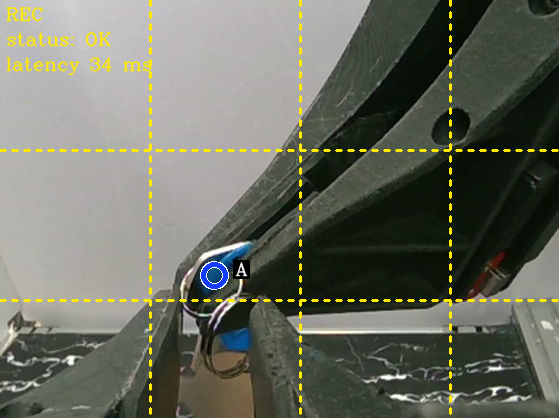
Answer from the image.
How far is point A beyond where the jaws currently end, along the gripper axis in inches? 0.3 inches
